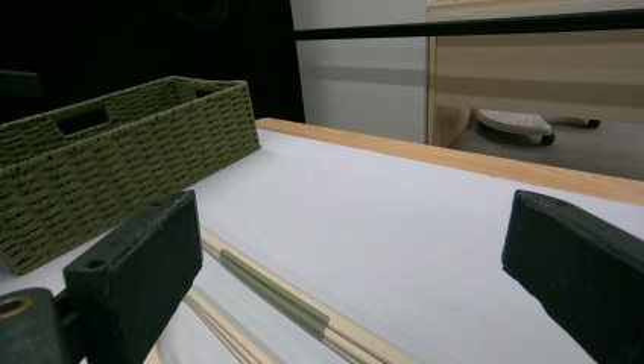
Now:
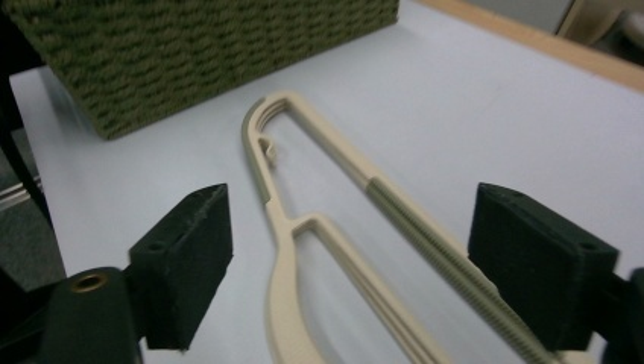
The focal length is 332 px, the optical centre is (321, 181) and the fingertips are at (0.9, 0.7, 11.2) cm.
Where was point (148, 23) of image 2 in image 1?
[54, 182]
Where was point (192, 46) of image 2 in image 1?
[91, 191]
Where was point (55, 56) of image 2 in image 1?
out of view
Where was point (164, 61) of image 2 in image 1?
[69, 205]
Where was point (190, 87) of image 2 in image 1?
[93, 221]
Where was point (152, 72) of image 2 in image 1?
[59, 215]
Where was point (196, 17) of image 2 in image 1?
[93, 172]
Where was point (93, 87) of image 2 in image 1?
[8, 234]
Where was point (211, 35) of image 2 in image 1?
[107, 182]
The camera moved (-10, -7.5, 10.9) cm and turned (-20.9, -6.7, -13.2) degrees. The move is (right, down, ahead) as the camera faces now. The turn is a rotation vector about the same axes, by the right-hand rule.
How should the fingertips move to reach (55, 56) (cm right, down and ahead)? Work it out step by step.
Match in image 1: out of view, so can't triangulate
Depth by eye: about 24.3 cm
Right of the camera: about -19.7 cm
Down from the camera: about -9.3 cm
From the fingertips = (right, down, depth) - fingertips = (-19.7, -9.3, 24.3) - (0.9, 0.7, 11.2) = (-20.6, -10.0, 13.1) cm
Between the fingers? no
